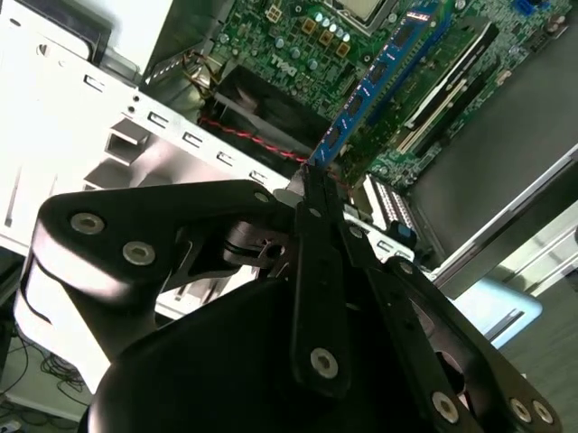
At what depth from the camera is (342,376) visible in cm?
6.4

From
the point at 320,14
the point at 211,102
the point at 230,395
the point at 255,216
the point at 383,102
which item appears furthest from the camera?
the point at 383,102

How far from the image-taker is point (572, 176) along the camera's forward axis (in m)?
0.21

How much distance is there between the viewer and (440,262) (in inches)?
10.28

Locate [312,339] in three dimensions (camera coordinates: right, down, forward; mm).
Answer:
(5, 24, 68)

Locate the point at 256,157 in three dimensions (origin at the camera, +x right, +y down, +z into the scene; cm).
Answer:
(-1.9, -3.5, 21.9)

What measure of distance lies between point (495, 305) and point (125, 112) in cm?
48.1

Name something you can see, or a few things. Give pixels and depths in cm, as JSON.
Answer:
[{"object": "motherboard", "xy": [289, 37], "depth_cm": 31.7}]

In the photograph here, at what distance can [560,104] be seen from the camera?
258 mm

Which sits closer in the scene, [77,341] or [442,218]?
[77,341]

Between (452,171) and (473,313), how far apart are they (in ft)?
0.79

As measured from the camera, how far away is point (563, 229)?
1.409 ft

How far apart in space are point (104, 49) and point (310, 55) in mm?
186

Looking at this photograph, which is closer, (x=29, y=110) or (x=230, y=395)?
(x=230, y=395)

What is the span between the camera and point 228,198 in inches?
4.06

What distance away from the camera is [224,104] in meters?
0.21

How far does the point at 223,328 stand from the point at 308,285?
0.02 m

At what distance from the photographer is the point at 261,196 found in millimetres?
114
